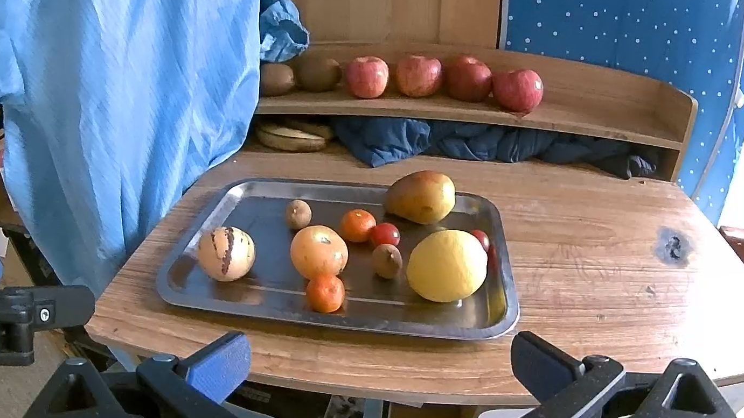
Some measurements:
Wiping the photo from its left edge toward its right edge, which gets reached sooner, the mango or the striped pale melon?
A. the mango
B. the striped pale melon
B.

Scanning the image left to right, which of the yellow citrus or the orange seen at [319, 252] would the arm reach last?
A. the orange
B. the yellow citrus
B.

To move the view from the striped pale melon over to the yellow citrus, should the frame pan right or left?
A. left
B. right
B.

